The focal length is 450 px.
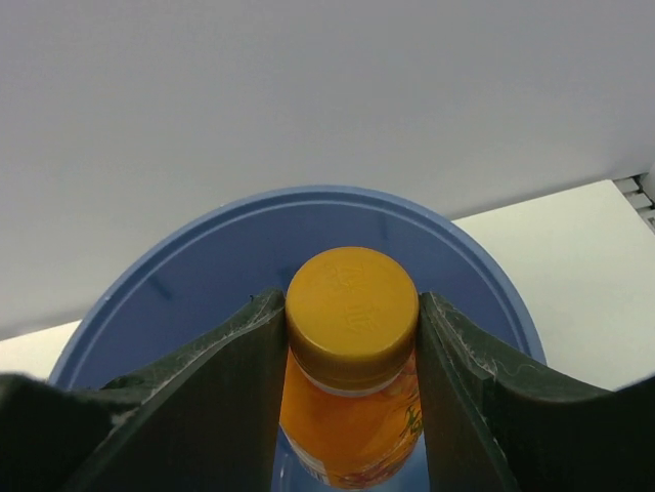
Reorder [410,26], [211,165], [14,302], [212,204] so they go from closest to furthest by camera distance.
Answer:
[410,26]
[211,165]
[212,204]
[14,302]

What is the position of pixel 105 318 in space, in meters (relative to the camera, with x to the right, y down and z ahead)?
(-0.124, 0.041, 0.259)

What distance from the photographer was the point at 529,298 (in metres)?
0.49

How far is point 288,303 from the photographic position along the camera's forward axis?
125 millimetres

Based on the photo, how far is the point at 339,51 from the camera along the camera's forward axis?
385mm

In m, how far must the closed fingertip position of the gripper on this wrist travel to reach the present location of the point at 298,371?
0.03

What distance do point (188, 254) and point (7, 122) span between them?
0.25 meters

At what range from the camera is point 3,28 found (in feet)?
1.11

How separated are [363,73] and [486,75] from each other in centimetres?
12.4

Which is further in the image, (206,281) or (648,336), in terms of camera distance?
(648,336)

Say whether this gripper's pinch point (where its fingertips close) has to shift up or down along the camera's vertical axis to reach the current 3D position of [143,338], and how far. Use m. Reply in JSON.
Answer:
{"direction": "down", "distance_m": 0.038}

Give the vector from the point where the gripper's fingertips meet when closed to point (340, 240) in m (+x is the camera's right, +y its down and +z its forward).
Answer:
(0.001, -0.022, 0.154)

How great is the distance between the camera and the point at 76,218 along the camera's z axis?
492mm

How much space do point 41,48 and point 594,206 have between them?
0.60 metres

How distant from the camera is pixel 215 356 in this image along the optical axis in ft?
0.29

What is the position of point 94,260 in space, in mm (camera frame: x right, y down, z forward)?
(-275, 18, 545)

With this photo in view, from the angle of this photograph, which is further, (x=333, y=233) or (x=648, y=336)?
(x=648, y=336)

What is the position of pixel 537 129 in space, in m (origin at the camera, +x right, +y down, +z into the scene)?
(0.238, -0.131, 0.484)

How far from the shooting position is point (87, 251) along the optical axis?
532 millimetres

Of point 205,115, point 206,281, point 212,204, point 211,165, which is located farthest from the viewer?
point 212,204

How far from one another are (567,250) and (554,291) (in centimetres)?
6.2

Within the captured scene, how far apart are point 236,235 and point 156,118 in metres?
0.19

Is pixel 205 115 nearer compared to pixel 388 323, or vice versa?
pixel 388 323

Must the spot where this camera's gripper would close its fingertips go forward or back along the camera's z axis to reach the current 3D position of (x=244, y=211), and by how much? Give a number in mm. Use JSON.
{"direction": "forward", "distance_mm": 139}

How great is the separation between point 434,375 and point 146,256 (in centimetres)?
21.5

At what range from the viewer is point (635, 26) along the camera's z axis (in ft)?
1.31

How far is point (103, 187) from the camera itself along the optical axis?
0.46 meters
